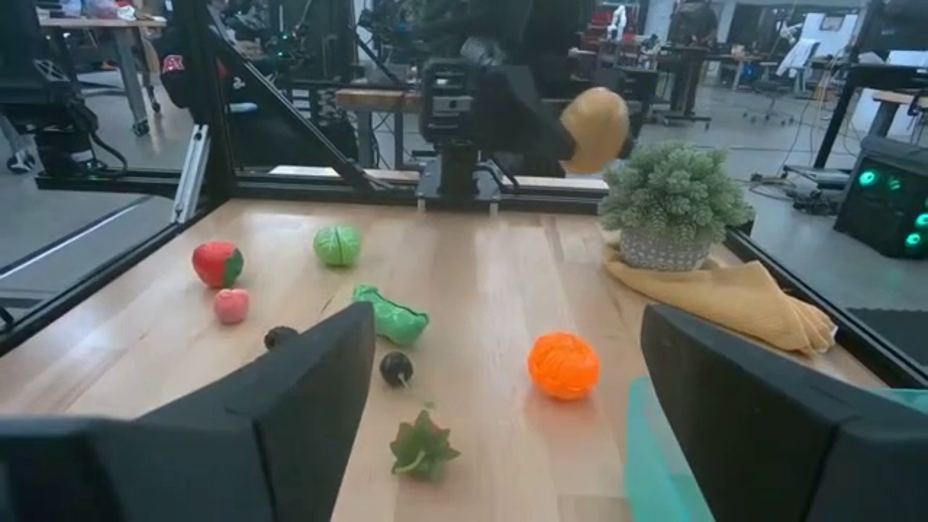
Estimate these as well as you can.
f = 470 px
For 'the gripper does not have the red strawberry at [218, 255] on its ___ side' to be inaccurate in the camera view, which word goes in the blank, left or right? left
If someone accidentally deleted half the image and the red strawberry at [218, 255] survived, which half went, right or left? right
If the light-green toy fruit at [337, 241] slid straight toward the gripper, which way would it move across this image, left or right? right
